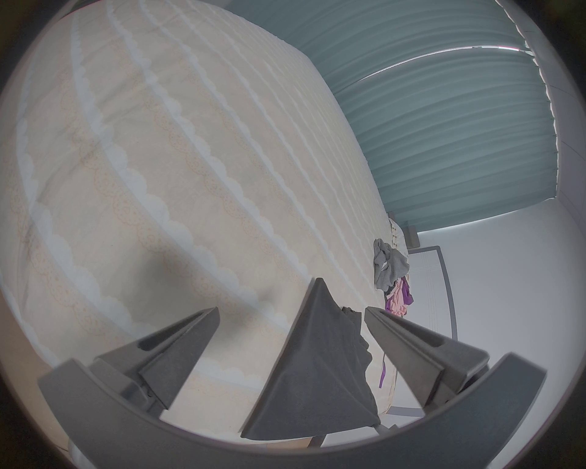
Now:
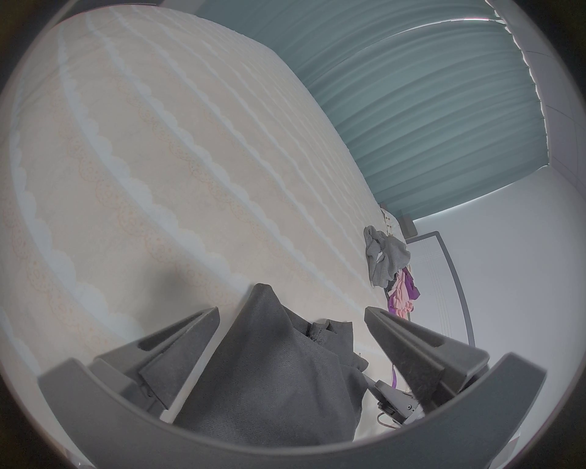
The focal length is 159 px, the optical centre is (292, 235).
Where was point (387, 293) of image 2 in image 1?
[386, 296]
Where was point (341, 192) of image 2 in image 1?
[360, 210]
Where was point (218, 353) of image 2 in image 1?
[305, 319]
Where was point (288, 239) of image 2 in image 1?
[331, 252]
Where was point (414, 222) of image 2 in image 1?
[418, 234]
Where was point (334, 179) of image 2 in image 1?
[356, 199]
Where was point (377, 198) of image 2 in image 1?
[386, 208]
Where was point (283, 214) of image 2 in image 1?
[329, 236]
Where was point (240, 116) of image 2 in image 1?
[303, 156]
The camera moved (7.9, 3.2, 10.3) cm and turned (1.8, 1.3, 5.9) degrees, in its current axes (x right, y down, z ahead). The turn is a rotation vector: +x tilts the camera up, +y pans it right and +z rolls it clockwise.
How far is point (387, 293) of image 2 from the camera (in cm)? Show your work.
Match in image 1: (386, 296)
Lens distortion: too large to triangulate
Estimated depth ≈ 56.7 cm
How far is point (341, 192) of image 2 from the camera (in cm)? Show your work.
Match in image 1: (360, 210)
Lens distortion: small
With the camera's turn undone = (360, 210) rotated by (-1.8, -1.3, -5.9) degrees = (353, 209)
Shift in y = 209 - 192 = 17 px
Pixels from centre = 209 - 235 = -26 px
Depth = (focal length * move down - pixels from centre * move ahead) / shift = (159 * 3.2 - (-26) * 10.3) / 17 = (508.8 - (-267.8)) / 17 = 776.6 / 17 = 45.7 cm
